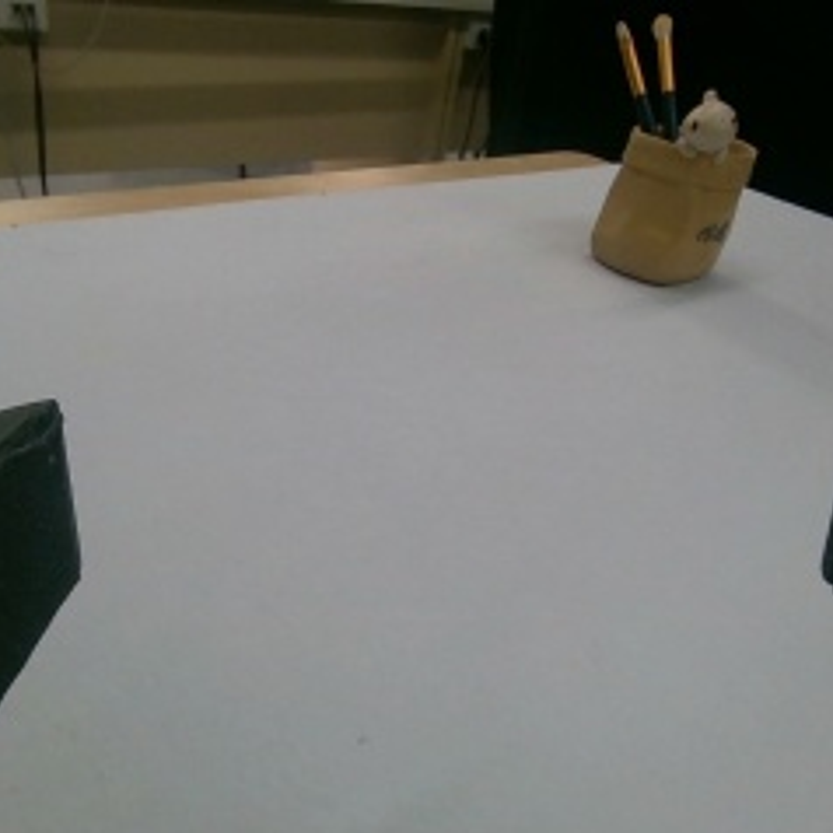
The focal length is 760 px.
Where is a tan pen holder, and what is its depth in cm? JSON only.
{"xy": [663, 229], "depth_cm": 43.4}
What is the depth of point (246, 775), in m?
0.169
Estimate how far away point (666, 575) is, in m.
0.241
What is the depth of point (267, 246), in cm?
43.1
